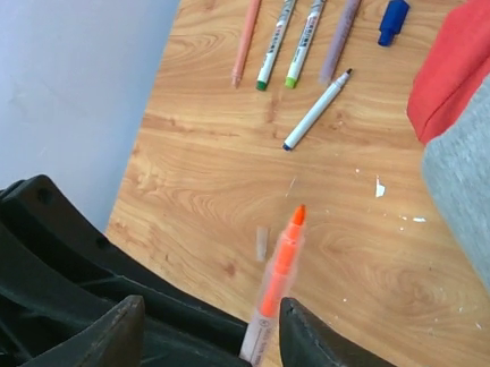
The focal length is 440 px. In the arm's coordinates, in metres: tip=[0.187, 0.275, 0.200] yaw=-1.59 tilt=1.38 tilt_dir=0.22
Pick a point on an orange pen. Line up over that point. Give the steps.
Orange pen: pixel (279, 276)
Where the gripper would land: (454, 360)
Offset right in the image ≈ 0.021 m (measured parallel to the ground, though from here the point appears left of the landing spot)
Offset up in the image ≈ 0.009 m
Image right, in the arm's axes = (cos(yaw), sin(yaw)) = (cos(-1.59), sin(-1.59)) = (-0.019, -1.000)
Image up, in the arm's axes = (-sin(yaw), cos(yaw)) = (1.000, -0.019)
Move = offset right × image right + offset up × image up = 0.021 × (-0.019, -1.000) + 0.009 × (1.000, -0.019) = (0.009, -0.021) m
New position = tip + move = (0.187, 0.275) + (0.009, -0.021) = (0.196, 0.254) m
Distance to move = √(0.009² + (-0.021)²) = 0.023 m
Lined up before moving (within 0.02 m)? 0.023 ≥ 0.02, so no
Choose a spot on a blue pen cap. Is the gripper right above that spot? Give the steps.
Blue pen cap: pixel (397, 7)
Where the gripper would land: (454, 360)
Offset right in the image ≈ 0.020 m (measured parallel to the ground, though from here the point appears left of the landing spot)
Offset up in the image ≈ 0.262 m
Image right, in the arm's axes = (cos(yaw), sin(yaw)) = (cos(-1.59), sin(-1.59)) = (-0.019, -1.000)
Image up, in the arm's axes = (-sin(yaw), cos(yaw)) = (1.000, -0.019)
Move = offset right × image right + offset up × image up = 0.020 × (-0.019, -1.000) + 0.262 × (1.000, -0.019) = (0.262, -0.025) m
New position = tip + move = (0.187, 0.275) + (0.262, -0.025) = (0.449, 0.250) m
Distance to move = √(0.262² + (-0.025)²) = 0.263 m
Lined up (within 0.02 m)? 0.263 ≥ 0.02, so no
